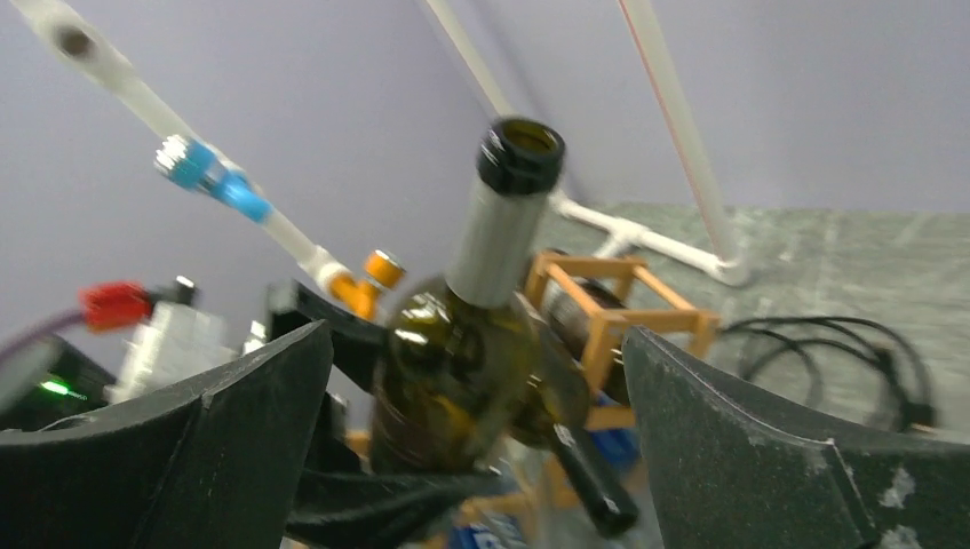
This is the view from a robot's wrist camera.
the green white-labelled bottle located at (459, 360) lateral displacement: Left: 0.4 inches.
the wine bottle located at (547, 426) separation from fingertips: 8.1 inches.
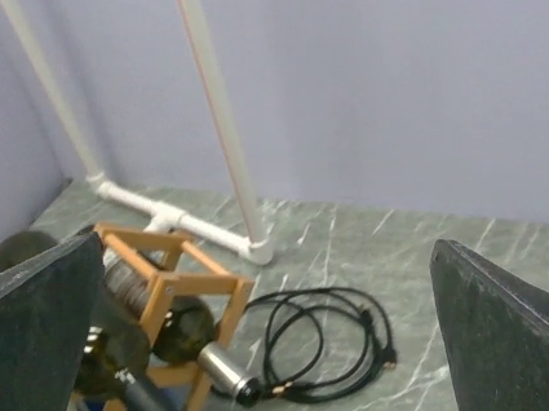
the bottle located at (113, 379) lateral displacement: Left: 5.1 inches.
